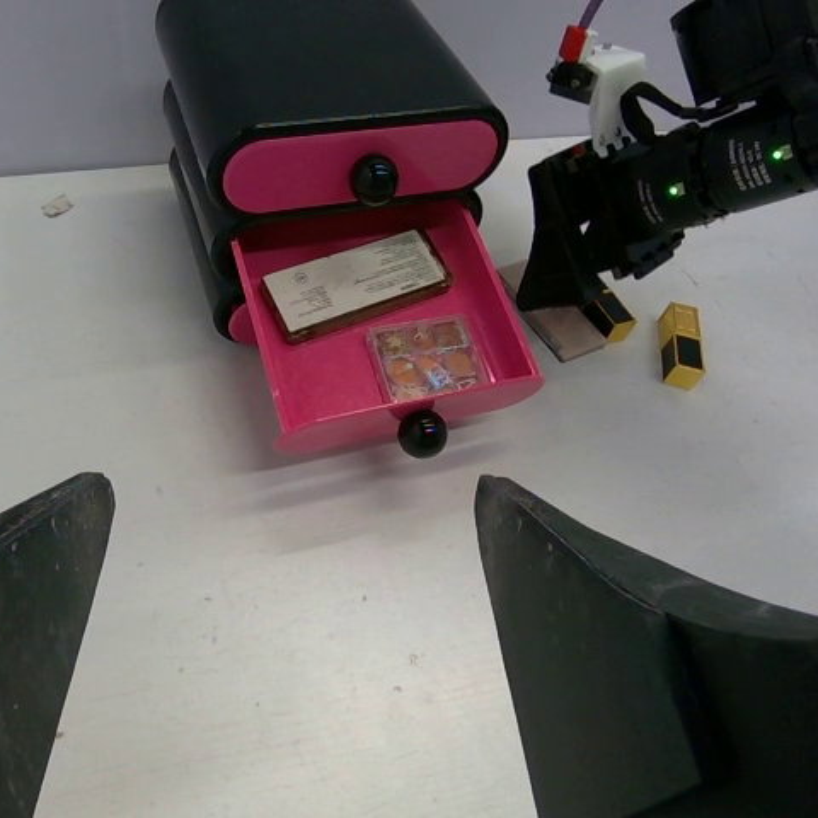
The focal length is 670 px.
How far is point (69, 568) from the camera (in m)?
0.127
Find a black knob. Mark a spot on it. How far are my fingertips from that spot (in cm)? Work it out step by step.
Where the fingertips would meet: at (290, 491), depth ≈ 14.9 cm
Black knob: at (374, 179), depth ≈ 39.7 cm
Ahead = object depth - fingertip depth = 39.7 - 14.9 = 24.8 cm
Right of the fingertips ≈ 4.1 cm
Down from the fingertips ≈ -15.7 cm
Total distance = sqrt(ahead^2 + right^2 + down^2) = sqrt(24.8^2 + 4.1^2 + (-15.7)^2) = 29.6 cm
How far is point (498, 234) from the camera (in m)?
0.622
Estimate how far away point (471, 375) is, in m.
0.442
